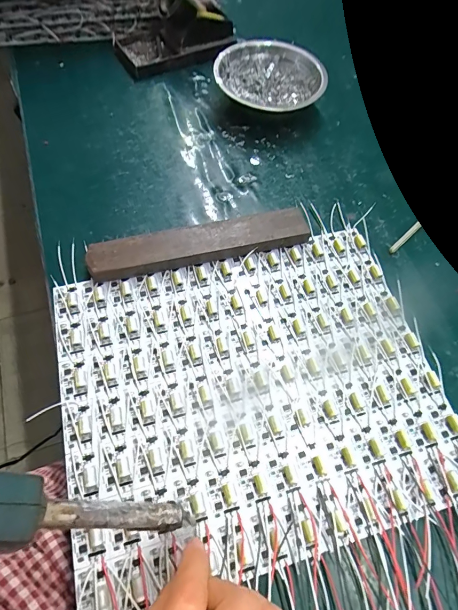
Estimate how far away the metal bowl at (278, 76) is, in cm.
41.5
